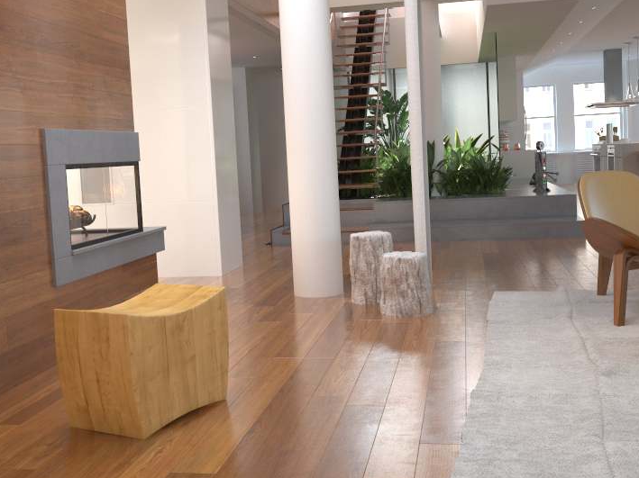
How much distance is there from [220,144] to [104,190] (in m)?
2.14

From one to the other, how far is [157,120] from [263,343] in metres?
2.88

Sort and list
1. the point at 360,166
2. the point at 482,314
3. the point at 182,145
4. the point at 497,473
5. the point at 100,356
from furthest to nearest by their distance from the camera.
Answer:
the point at 360,166 > the point at 182,145 > the point at 482,314 > the point at 100,356 > the point at 497,473

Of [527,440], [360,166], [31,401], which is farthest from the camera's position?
[360,166]

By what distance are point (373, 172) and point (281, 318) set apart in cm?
573

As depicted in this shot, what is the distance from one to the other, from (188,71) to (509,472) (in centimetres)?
460

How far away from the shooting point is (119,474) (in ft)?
7.83

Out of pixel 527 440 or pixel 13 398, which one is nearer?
pixel 527 440

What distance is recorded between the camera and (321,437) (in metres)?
2.62

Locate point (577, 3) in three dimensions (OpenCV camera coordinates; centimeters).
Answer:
(254, -233, 783)

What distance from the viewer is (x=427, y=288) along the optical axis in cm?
444

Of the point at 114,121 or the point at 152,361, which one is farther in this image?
the point at 114,121

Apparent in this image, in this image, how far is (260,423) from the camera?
2.78 m

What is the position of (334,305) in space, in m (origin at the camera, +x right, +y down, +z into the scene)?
(0.09, 0.40, 4.83)

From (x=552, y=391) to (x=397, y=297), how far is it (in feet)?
5.02

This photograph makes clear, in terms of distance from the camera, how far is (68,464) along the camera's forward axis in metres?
2.49

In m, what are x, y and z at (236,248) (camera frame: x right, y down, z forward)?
(-0.69, 0.07, 6.69)

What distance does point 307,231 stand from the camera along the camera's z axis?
510 centimetres

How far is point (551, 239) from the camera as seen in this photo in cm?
753

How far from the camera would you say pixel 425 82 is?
897 cm

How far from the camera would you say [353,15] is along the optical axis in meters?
13.3

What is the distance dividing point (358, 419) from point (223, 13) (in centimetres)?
455

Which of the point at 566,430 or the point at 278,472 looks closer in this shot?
the point at 278,472
